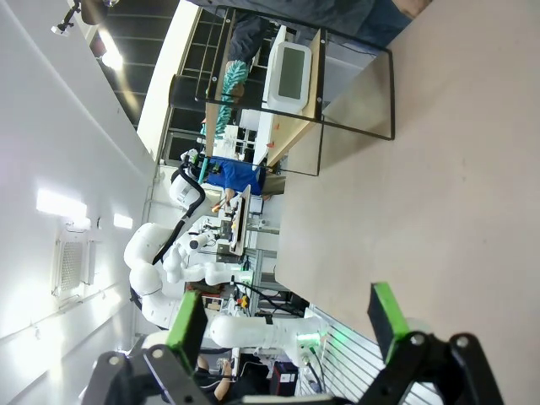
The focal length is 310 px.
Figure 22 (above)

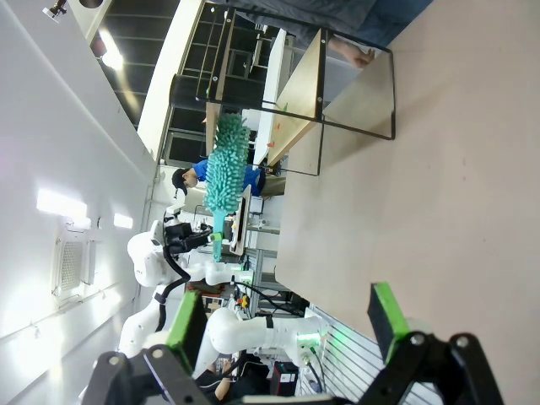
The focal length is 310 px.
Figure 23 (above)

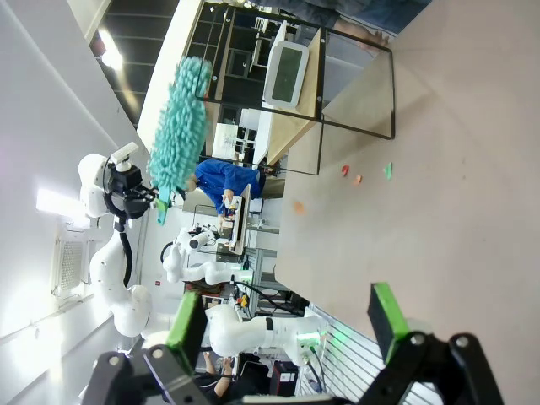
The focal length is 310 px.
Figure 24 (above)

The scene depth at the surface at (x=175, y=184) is 60.8 centimeters.
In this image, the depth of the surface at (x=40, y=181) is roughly 202.0 centimeters.
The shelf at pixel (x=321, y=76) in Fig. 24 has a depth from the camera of 49.7 centimeters.
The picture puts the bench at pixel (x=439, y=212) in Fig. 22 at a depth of 38.5 centimeters.
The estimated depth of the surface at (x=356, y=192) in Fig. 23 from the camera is 65.2 centimeters.
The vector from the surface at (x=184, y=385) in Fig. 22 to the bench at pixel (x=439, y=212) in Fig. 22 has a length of 40.7 centimeters.
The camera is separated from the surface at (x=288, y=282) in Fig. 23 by 106.7 centimeters.
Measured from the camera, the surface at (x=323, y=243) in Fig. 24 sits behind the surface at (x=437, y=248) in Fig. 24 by 41.9 centimeters.
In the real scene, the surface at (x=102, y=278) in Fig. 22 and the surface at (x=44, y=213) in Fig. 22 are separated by 171.1 centimeters, point to point.
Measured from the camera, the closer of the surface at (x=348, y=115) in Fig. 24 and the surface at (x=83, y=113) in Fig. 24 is the surface at (x=348, y=115) in Fig. 24.
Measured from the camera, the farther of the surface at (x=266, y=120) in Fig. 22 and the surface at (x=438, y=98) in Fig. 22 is the surface at (x=266, y=120) in Fig. 22.
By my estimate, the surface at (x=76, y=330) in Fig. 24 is 271.9 centimeters from the camera.
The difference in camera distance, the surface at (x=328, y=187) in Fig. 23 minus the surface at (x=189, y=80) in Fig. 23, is 18.4 centimeters.
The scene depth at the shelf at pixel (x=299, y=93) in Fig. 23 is 58.6 centimeters.
